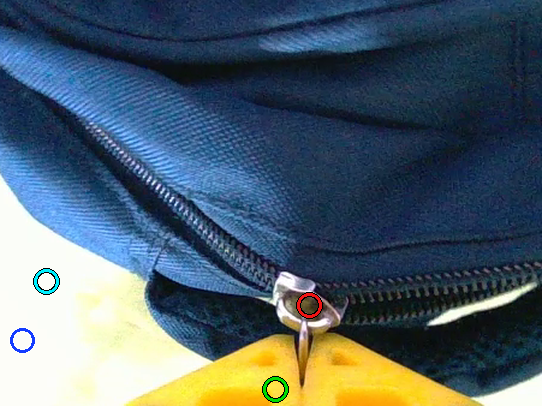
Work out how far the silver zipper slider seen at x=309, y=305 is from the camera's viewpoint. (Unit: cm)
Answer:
~9.1 cm
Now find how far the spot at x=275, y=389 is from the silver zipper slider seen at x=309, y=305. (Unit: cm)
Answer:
~2.3 cm
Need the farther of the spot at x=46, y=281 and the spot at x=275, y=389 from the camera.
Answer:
The spot at x=46, y=281
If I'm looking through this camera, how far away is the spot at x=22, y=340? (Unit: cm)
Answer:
~18.7 cm
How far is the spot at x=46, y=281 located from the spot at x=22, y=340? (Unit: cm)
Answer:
~2.4 cm
